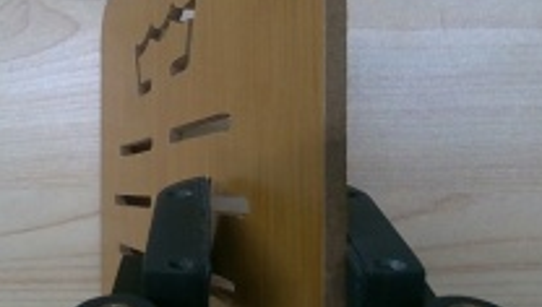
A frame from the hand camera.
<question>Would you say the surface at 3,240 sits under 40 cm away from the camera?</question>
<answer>yes</answer>
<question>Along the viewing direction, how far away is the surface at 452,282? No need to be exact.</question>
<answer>19 cm</answer>
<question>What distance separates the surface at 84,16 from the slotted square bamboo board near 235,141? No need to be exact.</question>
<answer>14 cm</answer>
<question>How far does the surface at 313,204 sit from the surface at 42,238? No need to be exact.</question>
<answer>16 cm</answer>
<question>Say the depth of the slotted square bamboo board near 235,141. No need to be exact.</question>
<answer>9 cm</answer>
